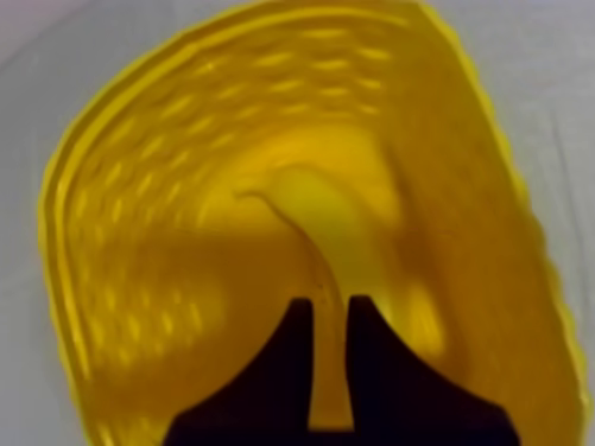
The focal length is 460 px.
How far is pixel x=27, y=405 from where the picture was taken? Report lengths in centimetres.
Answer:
31.6 centimetres
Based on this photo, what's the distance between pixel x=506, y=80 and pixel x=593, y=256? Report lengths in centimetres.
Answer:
12.0 centimetres
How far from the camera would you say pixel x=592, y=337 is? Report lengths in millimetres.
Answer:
216 millimetres
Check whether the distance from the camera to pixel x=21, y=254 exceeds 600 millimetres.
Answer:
no
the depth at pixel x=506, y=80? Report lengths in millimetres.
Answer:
254 millimetres
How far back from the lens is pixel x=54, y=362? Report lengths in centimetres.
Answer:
31.2 centimetres
